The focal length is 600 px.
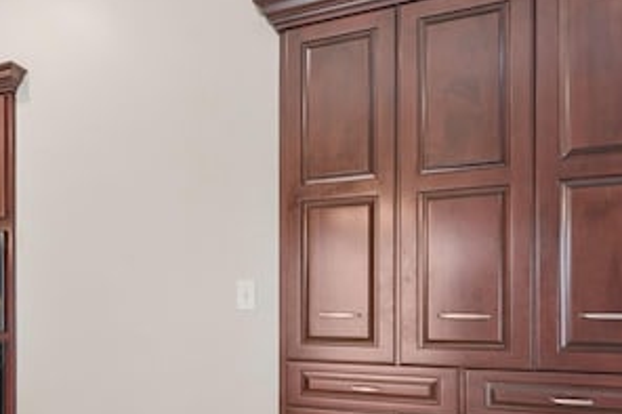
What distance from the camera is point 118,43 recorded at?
2.79 meters

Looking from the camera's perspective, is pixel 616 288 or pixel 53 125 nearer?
pixel 616 288

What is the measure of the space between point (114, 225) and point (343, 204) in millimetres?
1077

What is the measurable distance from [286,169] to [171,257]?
2.08ft

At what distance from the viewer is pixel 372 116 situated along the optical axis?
234 centimetres

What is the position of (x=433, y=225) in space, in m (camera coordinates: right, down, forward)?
(0.41, 0.08, 2.21)

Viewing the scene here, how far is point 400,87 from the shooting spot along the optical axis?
2322 mm

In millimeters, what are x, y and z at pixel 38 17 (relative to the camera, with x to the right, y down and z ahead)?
(-1377, -946, 2982)

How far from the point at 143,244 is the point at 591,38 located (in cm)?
178

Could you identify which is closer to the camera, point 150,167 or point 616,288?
point 616,288

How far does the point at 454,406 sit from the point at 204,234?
3.85 feet

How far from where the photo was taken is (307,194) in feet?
7.73

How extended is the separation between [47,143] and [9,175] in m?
0.27

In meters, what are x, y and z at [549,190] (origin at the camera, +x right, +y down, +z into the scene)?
(0.74, -0.03, 2.13)

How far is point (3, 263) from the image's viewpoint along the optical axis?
280 centimetres

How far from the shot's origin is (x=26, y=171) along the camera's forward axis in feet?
9.36

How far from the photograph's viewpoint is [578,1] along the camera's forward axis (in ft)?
7.26

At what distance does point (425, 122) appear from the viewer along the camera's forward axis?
2281mm

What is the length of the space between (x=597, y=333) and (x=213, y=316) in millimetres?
1354

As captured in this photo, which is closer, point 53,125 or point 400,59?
point 400,59

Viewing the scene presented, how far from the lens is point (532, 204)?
7.01 ft
